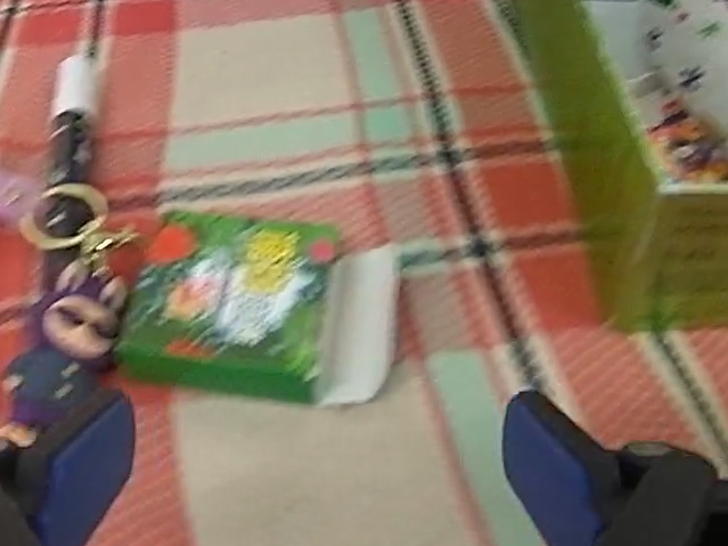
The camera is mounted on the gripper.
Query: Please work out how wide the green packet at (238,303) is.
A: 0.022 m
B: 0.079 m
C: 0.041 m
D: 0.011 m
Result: B: 0.079 m
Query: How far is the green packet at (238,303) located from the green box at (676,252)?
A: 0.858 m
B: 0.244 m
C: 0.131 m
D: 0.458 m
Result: C: 0.131 m
